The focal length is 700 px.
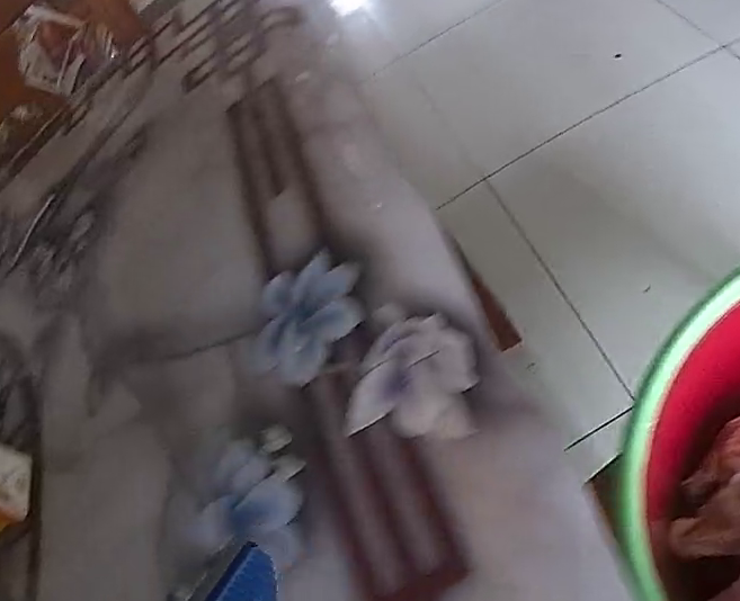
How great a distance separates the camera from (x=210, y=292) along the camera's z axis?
359 mm

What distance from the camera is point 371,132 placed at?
0.388 meters

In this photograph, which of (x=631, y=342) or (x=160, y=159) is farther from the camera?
(x=631, y=342)

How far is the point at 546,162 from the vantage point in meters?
1.326

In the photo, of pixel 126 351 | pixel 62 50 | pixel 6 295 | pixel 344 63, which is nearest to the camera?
pixel 126 351

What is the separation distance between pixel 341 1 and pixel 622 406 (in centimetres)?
176.5

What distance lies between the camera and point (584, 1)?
1.574m

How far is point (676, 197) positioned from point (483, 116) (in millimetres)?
518

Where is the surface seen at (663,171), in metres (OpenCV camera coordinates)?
(0.525, -0.245, 1.169)

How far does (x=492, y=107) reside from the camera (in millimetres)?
1501

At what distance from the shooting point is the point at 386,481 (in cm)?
24.4

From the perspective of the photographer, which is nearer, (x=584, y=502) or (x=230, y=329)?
(x=584, y=502)

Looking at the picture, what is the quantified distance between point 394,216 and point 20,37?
61.5cm

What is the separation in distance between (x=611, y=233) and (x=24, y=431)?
3.317ft

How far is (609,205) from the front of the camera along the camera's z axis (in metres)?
1.190

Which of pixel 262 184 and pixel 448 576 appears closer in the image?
pixel 448 576

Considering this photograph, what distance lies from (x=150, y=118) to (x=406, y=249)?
1.053 ft

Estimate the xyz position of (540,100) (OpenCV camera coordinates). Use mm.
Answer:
(354, -441, 1435)

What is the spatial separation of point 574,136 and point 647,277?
0.393 m

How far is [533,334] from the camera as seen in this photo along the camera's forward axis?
112.6 cm

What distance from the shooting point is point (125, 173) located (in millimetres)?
497

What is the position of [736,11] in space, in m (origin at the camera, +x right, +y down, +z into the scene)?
(0.782, -0.681, 1.310)

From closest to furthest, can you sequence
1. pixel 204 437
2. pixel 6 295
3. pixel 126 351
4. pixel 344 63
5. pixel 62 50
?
pixel 204 437 < pixel 126 351 < pixel 344 63 < pixel 6 295 < pixel 62 50
